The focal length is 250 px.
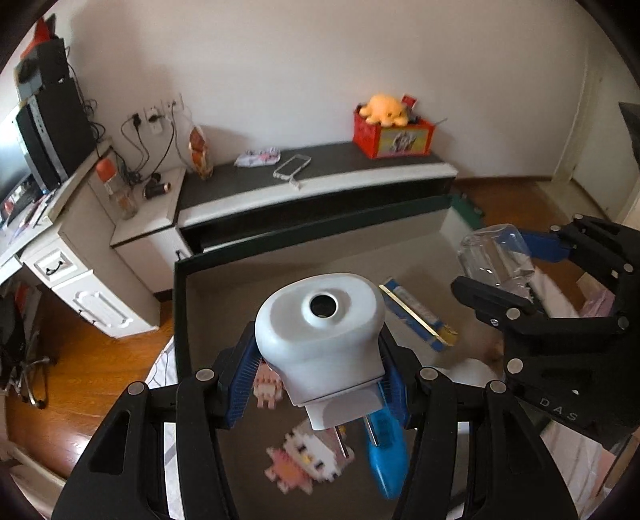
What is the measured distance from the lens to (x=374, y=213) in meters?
0.209

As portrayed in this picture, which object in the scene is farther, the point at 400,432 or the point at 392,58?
the point at 392,58

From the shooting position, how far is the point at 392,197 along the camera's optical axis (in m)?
0.945

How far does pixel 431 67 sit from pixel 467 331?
1.284m

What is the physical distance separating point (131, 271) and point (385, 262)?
100.4cm

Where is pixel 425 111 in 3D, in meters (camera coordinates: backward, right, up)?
(-1.020, 0.589, 0.799)

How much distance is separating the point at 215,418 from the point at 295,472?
96mm

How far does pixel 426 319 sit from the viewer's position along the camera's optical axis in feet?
0.580

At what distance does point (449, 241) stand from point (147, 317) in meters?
1.099

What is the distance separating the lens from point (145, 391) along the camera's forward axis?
0.062 metres

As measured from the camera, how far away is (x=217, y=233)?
0.844 meters

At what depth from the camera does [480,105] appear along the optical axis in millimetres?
1016

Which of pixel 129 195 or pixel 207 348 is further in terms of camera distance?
pixel 129 195

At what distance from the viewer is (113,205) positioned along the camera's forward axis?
685 mm

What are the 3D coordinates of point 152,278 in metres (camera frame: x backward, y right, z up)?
(-0.892, -0.689, -0.065)

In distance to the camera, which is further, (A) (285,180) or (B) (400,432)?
(A) (285,180)

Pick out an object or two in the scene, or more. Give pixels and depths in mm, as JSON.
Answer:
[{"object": "grey table", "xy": [224, 288], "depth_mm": 210}, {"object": "low cabinet", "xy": [360, 180], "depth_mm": 860}]

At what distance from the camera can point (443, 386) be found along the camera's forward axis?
0.216ft
